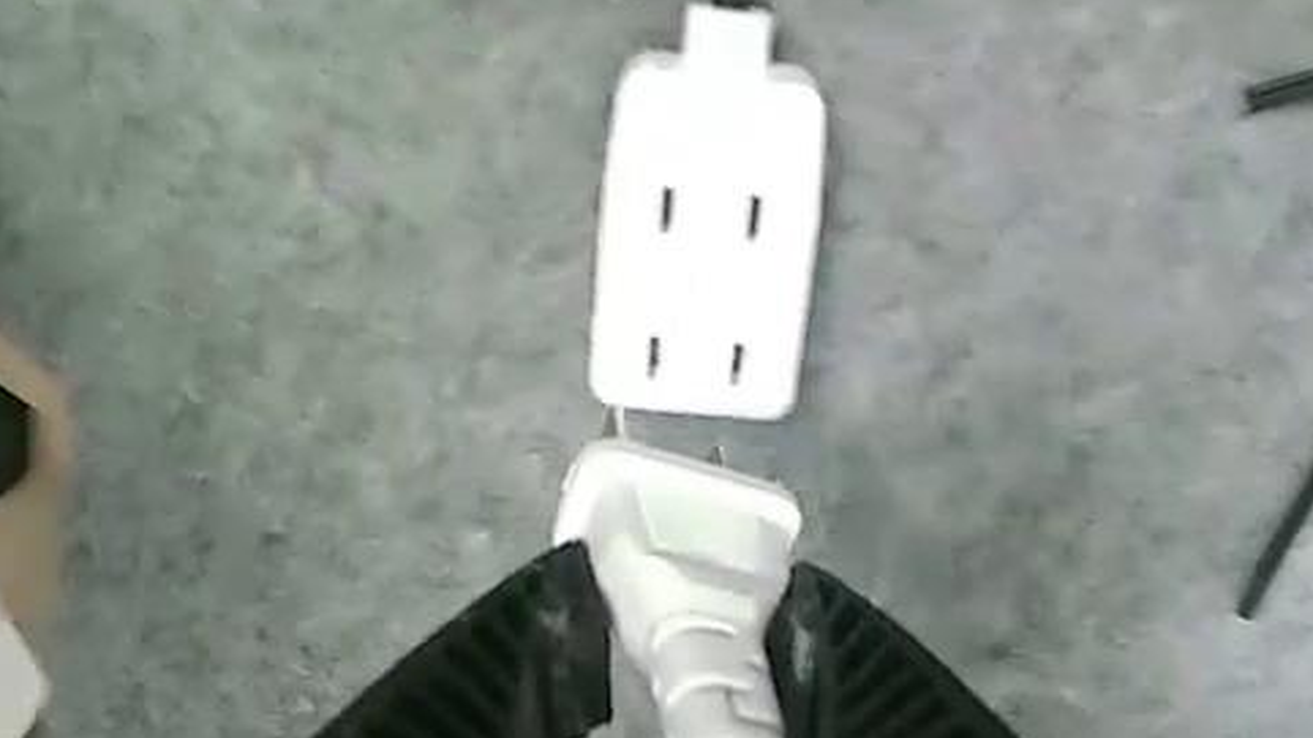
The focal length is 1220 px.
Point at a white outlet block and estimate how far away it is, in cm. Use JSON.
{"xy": [712, 235], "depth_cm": 16.6}
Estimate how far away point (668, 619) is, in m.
0.12
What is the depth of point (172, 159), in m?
0.18
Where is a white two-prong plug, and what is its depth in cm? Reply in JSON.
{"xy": [687, 554], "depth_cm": 12.2}
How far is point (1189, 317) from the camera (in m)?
0.20
